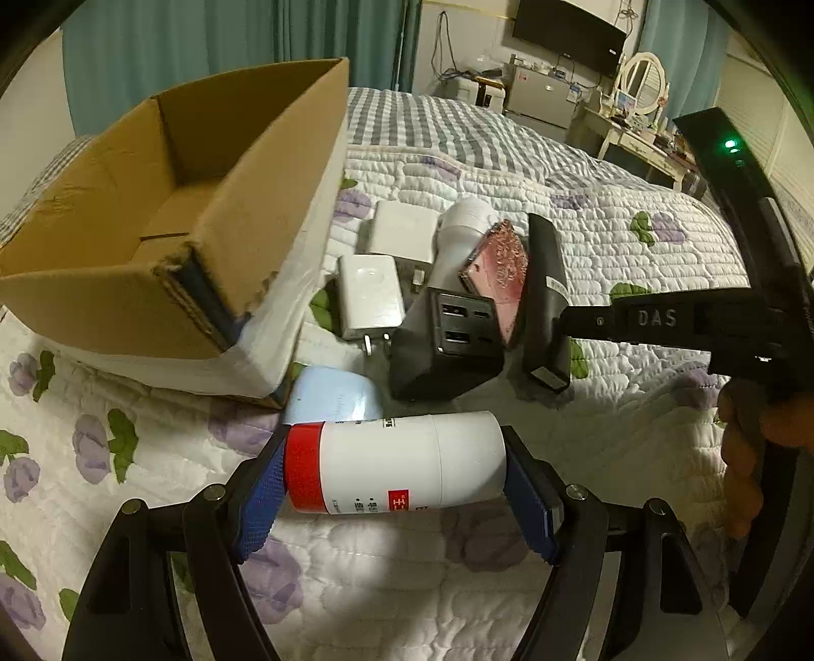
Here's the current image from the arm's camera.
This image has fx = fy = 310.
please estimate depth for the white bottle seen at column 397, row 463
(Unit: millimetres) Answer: 99 mm
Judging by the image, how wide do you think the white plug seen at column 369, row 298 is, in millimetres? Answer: 40 mm
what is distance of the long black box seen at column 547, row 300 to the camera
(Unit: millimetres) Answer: 177 mm
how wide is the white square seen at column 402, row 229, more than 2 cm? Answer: yes
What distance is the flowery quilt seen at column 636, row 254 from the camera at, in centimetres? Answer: 21.8 cm
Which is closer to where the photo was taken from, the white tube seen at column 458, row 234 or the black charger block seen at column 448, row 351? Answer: the black charger block
